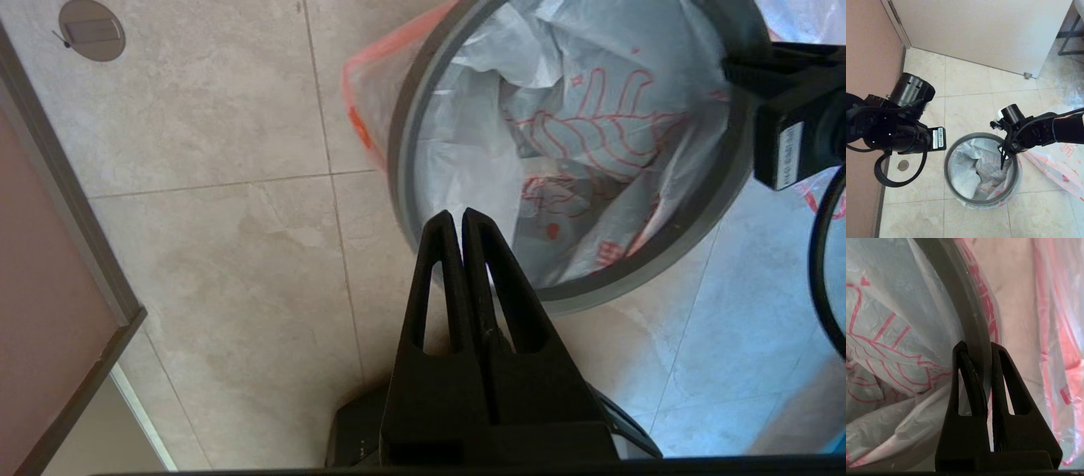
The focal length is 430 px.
the surface at x=719, y=338 range from camera: 0.835 meters
the surface at x=32, y=401 range from camera: 0.445 meters
the surface at x=616, y=152 range from camera: 0.319 meters
the surface at x=119, y=63 range from camera: 0.491 meters
the surface at x=184, y=408 range from camera: 0.728 meters
the surface at x=218, y=455 range from camera: 0.793 meters
